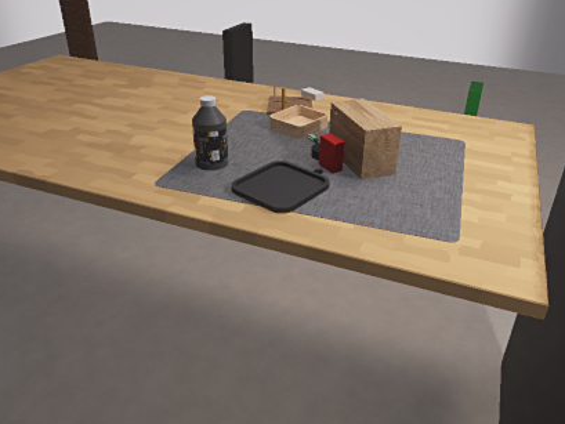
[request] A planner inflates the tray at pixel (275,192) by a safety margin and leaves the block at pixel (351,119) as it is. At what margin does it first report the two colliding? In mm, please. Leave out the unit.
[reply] 69
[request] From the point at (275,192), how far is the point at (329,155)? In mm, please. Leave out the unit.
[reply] 148
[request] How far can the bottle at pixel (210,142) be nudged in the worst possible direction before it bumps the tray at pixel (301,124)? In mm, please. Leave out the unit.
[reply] 187
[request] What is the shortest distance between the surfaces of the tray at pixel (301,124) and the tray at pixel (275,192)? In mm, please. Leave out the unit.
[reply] 148
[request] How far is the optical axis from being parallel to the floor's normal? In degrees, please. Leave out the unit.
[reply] 58
